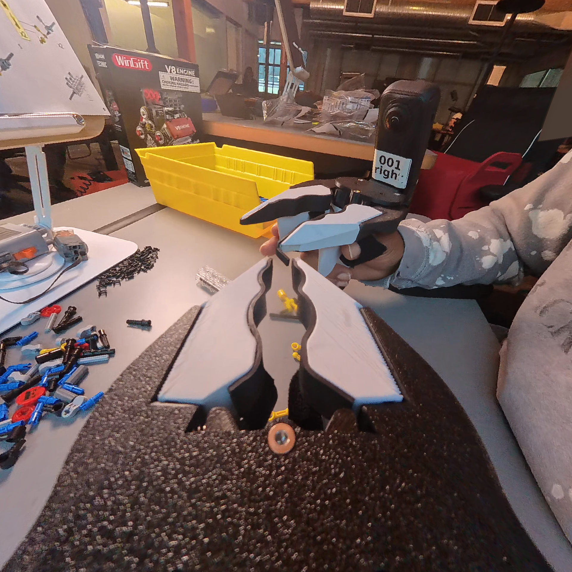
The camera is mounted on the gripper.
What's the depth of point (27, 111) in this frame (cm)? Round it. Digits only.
23

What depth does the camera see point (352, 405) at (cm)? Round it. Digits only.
6

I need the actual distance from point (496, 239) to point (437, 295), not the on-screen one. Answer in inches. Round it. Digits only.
4

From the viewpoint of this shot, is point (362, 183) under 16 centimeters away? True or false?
false

